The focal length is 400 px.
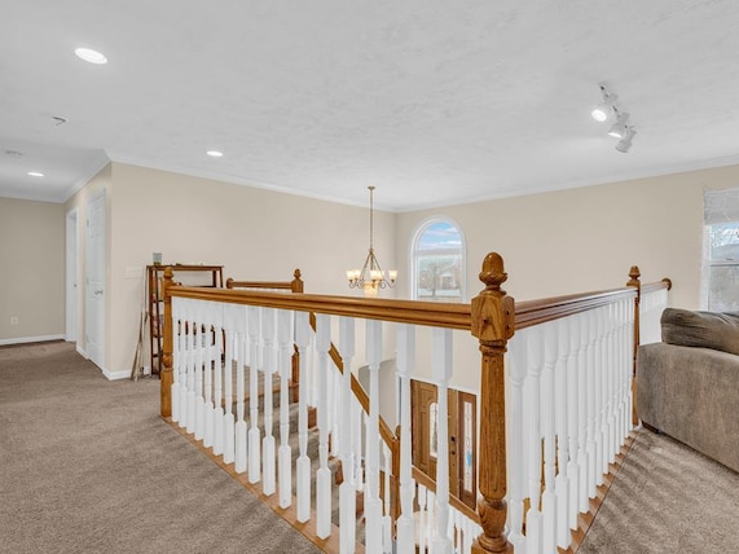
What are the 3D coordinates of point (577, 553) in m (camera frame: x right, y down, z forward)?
(0.70, 0.93, 1.31)

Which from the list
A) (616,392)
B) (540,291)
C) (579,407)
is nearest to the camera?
(579,407)

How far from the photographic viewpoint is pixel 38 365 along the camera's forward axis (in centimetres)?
461

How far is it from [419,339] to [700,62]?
498cm

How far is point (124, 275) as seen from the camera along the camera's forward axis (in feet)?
13.5

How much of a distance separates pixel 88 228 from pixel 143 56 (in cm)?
338

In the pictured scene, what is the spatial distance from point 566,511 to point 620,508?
43 centimetres

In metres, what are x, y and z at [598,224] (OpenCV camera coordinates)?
(2.83, -0.65, 4.82)

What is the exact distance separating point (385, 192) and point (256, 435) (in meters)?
4.45

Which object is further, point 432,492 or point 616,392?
point 432,492

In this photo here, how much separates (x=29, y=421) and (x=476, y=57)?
3780mm

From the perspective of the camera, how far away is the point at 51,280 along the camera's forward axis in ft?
20.8

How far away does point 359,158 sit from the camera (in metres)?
4.16

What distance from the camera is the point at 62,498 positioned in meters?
1.83

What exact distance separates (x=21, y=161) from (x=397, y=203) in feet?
15.6

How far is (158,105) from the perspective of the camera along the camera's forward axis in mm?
2939

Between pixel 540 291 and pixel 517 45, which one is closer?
pixel 517 45

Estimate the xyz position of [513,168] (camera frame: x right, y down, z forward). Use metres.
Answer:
(1.64, -1.23, 4.47)

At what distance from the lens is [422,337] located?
6540 millimetres

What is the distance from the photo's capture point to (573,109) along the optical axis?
2.85 metres

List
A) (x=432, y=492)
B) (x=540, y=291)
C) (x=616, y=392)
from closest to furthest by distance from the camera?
1. (x=616, y=392)
2. (x=432, y=492)
3. (x=540, y=291)

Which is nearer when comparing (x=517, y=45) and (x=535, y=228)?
(x=517, y=45)

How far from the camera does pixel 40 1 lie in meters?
1.86
